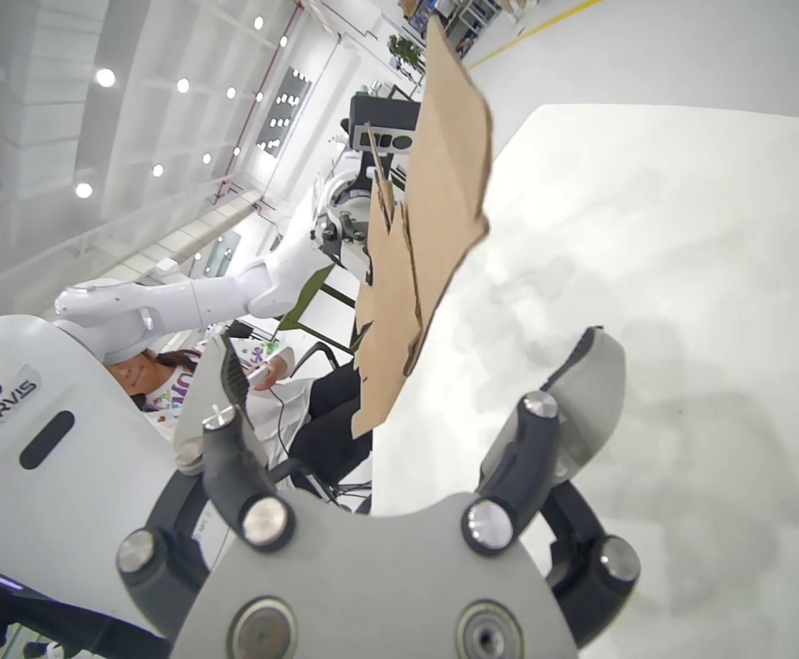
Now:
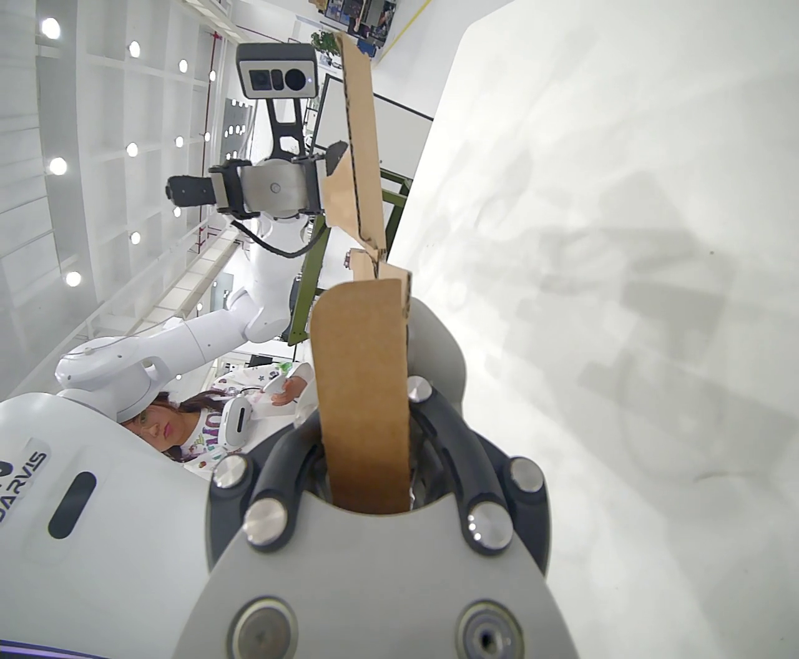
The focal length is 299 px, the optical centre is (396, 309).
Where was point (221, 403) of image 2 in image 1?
[196, 365]
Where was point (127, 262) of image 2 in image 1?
[141, 190]
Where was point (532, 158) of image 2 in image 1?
[563, 255]
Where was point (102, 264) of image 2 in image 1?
[117, 184]
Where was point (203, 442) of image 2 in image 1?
[169, 398]
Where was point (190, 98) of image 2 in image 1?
[255, 56]
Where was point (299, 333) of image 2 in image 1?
[293, 321]
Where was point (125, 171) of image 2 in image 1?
[169, 104]
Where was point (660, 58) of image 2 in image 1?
[700, 223]
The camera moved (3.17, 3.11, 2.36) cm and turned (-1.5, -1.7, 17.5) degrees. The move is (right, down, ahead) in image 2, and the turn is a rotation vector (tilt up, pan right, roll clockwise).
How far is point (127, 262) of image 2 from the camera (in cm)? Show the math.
Same point in image 1: (141, 190)
Lens distortion: too large to triangulate
Depth by eye ~ 434.4 cm
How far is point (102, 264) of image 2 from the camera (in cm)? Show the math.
Same point in image 1: (117, 184)
Lens distortion: too large to triangulate
Depth by eye ~ 390.5 cm
